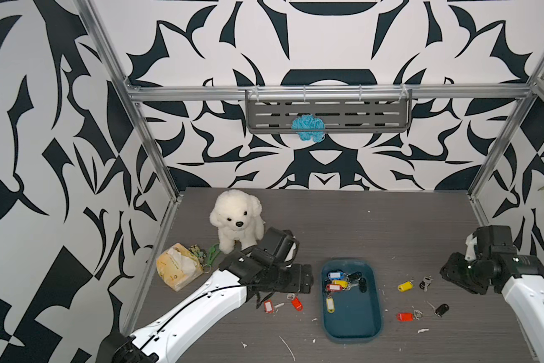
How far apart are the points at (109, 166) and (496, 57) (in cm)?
112.8
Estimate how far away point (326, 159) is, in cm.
116.0
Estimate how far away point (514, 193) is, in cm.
104.7
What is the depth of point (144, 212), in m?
1.072
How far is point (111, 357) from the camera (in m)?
0.413
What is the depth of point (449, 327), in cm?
91.3
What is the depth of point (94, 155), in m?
0.823
